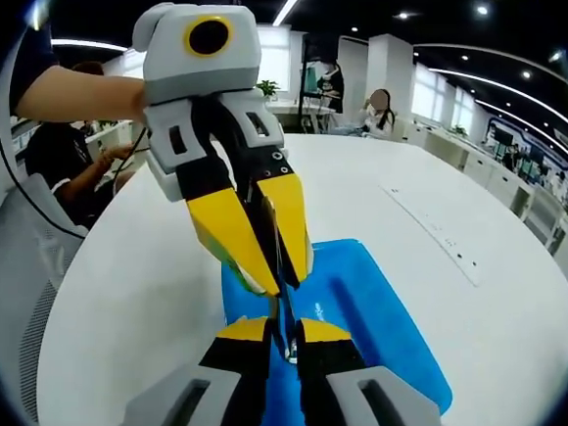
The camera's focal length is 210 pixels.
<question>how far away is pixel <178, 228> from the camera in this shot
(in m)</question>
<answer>Around 0.264 m.</answer>
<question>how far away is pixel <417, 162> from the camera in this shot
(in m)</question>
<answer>Around 0.623 m.</answer>
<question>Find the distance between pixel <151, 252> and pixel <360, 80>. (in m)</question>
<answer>Around 4.972 m.</answer>
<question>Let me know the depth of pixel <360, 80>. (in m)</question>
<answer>Around 3.703 m.</answer>
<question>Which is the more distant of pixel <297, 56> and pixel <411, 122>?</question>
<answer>Pixel <297, 56>.</answer>
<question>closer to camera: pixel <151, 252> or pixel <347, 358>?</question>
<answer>Pixel <347, 358>.</answer>
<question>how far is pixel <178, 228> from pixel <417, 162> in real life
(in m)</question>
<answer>Around 0.756 m.</answer>
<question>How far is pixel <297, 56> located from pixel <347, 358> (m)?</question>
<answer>Around 4.681 m.</answer>
